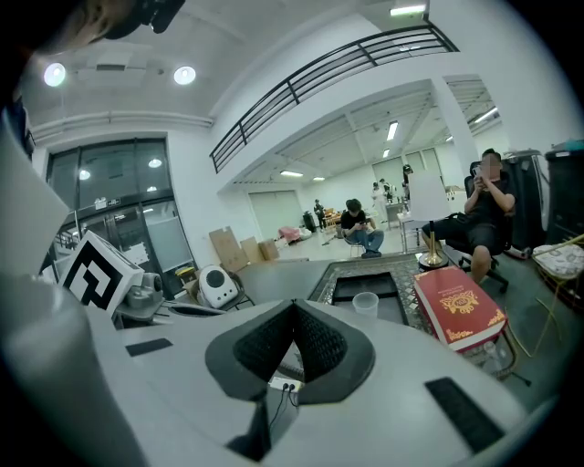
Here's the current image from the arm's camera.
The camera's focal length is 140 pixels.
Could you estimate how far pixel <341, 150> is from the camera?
approximately 3.84 meters
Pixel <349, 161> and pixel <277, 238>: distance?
approximately 4.28 meters
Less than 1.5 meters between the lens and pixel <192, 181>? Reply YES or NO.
NO
